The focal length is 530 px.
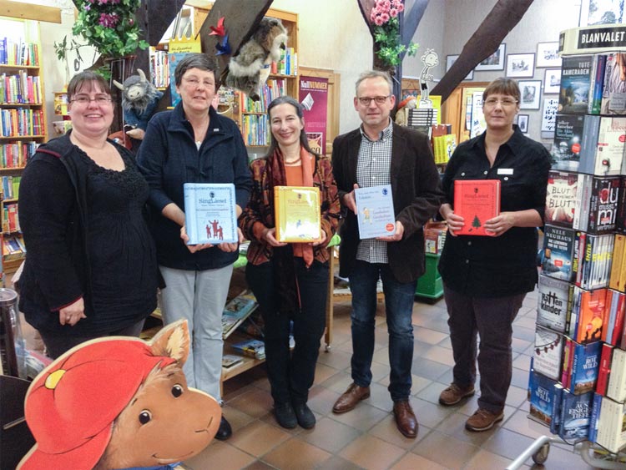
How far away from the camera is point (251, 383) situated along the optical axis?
10.3 feet

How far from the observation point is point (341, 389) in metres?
3.05

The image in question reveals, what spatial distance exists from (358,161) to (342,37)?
513 cm

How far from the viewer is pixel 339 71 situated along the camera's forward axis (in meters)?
7.13

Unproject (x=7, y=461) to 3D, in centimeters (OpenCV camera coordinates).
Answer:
(-71, 53, 125)

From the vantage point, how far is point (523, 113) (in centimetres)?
832

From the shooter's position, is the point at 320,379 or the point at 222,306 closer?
the point at 222,306

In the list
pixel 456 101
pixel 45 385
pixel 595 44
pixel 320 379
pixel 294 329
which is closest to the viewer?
pixel 45 385

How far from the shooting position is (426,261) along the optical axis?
4.55m

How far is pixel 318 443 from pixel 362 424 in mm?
284

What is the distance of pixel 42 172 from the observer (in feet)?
5.24

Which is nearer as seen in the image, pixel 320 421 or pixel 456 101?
pixel 320 421

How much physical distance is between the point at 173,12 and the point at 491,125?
1702 millimetres

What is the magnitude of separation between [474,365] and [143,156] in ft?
6.54

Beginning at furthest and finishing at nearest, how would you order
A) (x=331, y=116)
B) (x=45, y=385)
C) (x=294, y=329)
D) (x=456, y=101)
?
(x=456, y=101) > (x=331, y=116) > (x=294, y=329) > (x=45, y=385)

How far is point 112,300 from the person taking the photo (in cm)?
175

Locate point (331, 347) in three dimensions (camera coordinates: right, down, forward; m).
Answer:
(0.13, 0.77, 3.65)

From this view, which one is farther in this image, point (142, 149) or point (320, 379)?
point (320, 379)

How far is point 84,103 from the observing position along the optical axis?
1680 mm

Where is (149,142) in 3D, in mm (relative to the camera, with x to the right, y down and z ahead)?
(-642, -365, 2105)

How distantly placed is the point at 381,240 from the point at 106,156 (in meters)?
1.26

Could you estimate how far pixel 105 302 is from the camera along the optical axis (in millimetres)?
1737

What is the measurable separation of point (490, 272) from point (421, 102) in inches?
103
